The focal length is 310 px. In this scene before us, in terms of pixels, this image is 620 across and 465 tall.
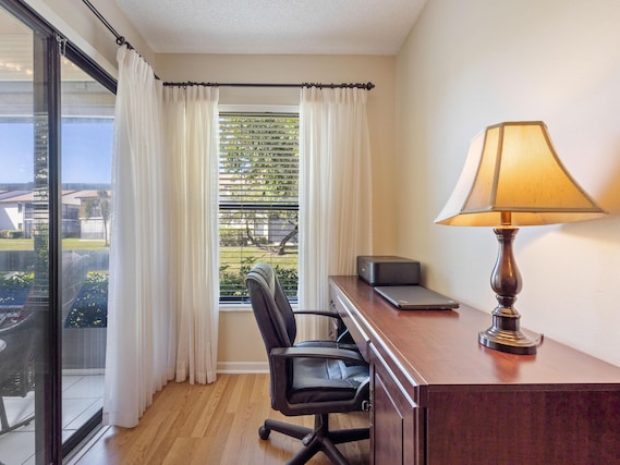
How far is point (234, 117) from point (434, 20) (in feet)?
5.09

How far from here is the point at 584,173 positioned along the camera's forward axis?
3.05 ft

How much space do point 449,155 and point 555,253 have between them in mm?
823

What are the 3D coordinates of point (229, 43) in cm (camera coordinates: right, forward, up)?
(-62, 233, 145)

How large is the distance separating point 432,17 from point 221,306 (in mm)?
2494

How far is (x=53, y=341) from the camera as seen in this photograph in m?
1.41

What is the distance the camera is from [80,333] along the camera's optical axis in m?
1.68

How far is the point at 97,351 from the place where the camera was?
6.03ft

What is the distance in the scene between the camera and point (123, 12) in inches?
77.4

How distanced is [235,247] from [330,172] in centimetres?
99

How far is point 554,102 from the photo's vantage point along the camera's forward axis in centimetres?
103

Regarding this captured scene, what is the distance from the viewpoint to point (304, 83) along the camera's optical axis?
241cm

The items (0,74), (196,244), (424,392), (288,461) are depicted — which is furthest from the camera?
(196,244)

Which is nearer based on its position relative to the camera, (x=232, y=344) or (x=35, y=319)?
(x=35, y=319)

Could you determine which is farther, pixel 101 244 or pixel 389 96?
pixel 389 96

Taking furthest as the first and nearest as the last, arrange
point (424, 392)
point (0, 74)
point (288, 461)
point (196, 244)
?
point (196, 244)
point (288, 461)
point (0, 74)
point (424, 392)

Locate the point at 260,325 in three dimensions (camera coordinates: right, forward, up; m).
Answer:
(-0.22, 1.34, -0.41)

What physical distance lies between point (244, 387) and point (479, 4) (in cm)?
268

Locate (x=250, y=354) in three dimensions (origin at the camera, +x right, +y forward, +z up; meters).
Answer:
(-0.50, 2.51, -1.00)

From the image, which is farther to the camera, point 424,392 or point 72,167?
point 72,167

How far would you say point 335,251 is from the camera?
238 centimetres

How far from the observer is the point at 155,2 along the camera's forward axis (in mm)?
1905

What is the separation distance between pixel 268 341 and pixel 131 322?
976 mm
